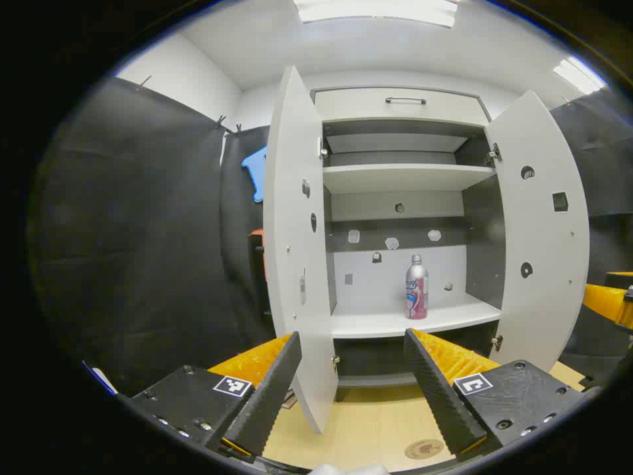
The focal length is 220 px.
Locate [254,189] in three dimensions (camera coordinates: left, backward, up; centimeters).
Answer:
(32.2, -102.5, 27.7)

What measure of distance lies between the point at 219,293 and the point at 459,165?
3.560ft

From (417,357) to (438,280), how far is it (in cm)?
65.9

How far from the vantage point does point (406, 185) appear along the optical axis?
590 mm

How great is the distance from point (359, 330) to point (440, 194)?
586 millimetres

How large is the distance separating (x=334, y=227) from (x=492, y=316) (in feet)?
1.919

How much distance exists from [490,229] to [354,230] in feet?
1.455

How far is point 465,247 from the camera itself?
2.039 ft

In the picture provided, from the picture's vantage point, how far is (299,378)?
8.47 inches

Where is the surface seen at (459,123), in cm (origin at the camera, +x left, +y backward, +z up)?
(-36.0, -38.4, 35.5)

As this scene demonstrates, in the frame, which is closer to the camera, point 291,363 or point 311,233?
point 291,363

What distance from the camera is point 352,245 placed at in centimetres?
71.1

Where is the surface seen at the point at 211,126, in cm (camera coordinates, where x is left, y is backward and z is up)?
(57.8, -85.5, 63.5)

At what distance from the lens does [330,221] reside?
2.217 feet

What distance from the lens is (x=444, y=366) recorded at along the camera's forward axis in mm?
75

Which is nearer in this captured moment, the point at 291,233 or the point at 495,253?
the point at 291,233

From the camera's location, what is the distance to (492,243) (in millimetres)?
434

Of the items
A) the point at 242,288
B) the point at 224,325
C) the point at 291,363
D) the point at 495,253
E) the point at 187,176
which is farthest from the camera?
the point at 242,288

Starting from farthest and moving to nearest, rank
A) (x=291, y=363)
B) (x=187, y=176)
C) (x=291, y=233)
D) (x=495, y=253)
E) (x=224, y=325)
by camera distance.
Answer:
1. (x=224, y=325)
2. (x=187, y=176)
3. (x=495, y=253)
4. (x=291, y=233)
5. (x=291, y=363)

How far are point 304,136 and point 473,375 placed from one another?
0.392 m

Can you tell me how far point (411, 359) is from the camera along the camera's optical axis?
0.363 ft

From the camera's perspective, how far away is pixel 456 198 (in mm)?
633
